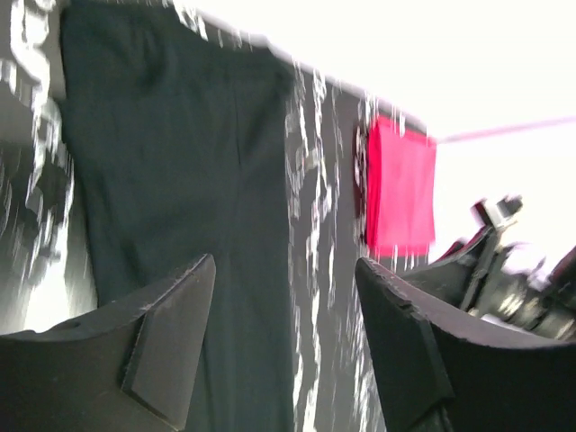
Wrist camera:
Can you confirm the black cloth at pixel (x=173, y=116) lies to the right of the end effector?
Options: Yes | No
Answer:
No
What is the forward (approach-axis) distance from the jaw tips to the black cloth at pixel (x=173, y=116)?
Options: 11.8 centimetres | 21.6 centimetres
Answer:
21.6 centimetres
